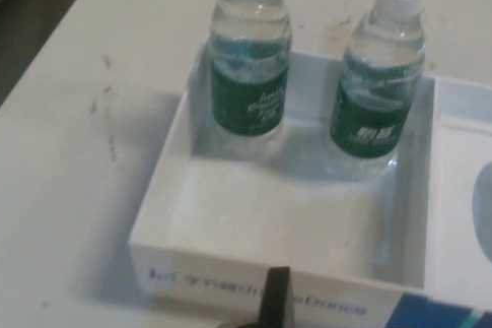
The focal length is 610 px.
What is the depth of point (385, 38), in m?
0.413
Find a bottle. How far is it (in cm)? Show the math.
Pixel: (384, 53)
Opposite edges: (343, 62), (417, 84)
Size in the image = √((417 − 343)² + (84 − 62)²) = 77 px
Physical size ≈ 5.5 cm
Depth = focal length × physical size ÷ size in the image = 610 × 5.5 ÷ 77 = 43.6 cm
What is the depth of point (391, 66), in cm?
42.2
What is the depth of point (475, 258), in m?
0.423
